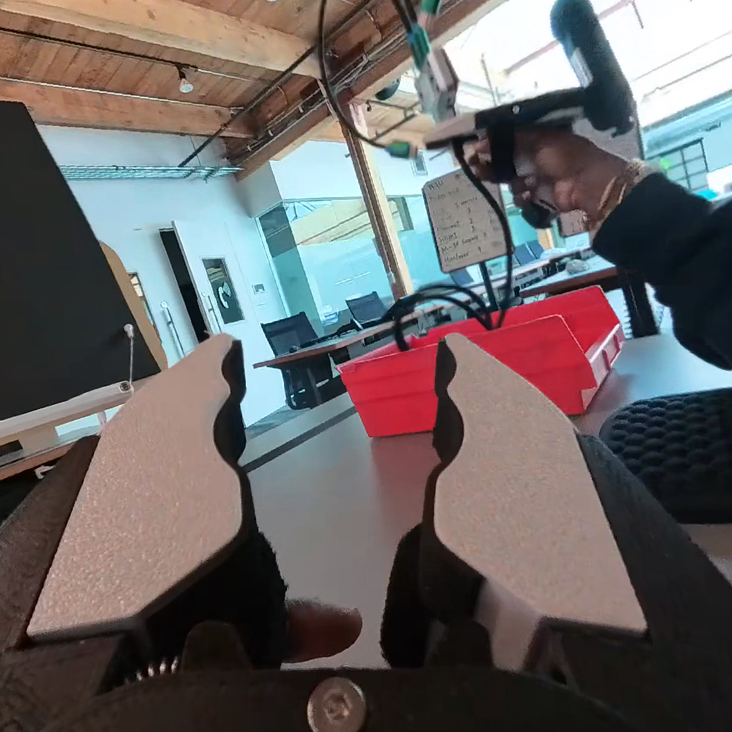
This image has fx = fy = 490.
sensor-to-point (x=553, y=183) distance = 46 centimeters
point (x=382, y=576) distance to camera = 30 centimeters
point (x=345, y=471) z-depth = 54 centimeters
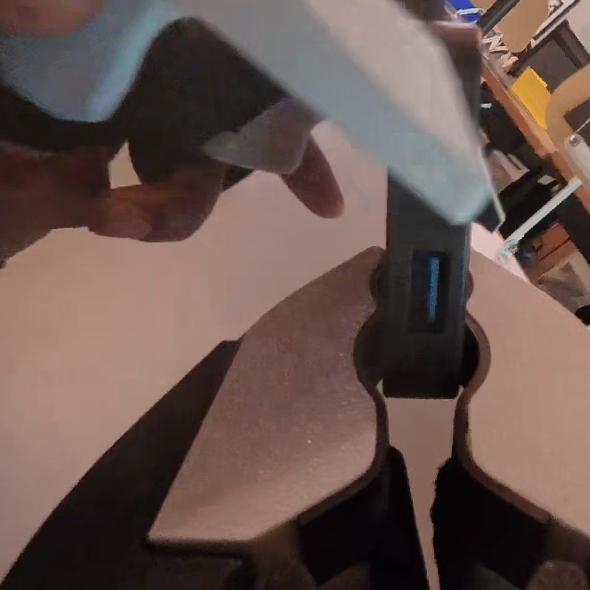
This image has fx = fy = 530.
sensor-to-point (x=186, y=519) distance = 7 centimeters
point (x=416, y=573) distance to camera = 25 centimeters
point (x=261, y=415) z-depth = 8 centimeters
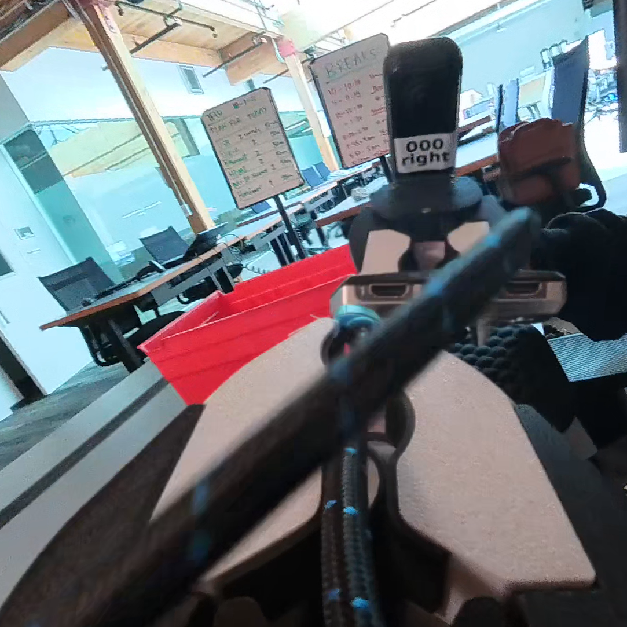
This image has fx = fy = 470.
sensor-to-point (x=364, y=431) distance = 8 centimeters
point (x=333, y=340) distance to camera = 11 centimeters
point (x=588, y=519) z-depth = 6 centimeters
